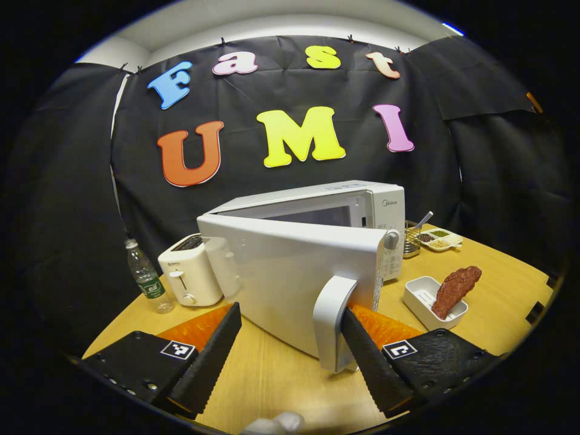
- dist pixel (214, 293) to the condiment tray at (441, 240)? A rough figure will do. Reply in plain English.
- The Euclidean distance from pixel (214, 293) to the condiment tray at (441, 240) measures 67 centimeters.
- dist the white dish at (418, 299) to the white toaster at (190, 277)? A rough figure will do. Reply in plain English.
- The Euclidean distance from the white dish at (418, 299) to the white toaster at (190, 277) measures 45 centimeters.
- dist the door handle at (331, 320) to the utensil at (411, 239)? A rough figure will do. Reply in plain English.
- The Euclidean distance from the door handle at (331, 320) to the utensil at (411, 239) measures 47 centimeters.
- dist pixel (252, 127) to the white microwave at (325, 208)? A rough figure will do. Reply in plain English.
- The Euclidean distance from pixel (252, 127) to the white microwave at (325, 208) measures 58 centimeters.
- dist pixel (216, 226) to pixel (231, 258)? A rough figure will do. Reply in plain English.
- The Euclidean distance from pixel (216, 226) to pixel (231, 258) measures 5 centimeters.
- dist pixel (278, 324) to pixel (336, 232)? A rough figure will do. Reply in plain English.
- The Euclidean distance from pixel (278, 324) to pixel (336, 232) measures 19 centimeters.
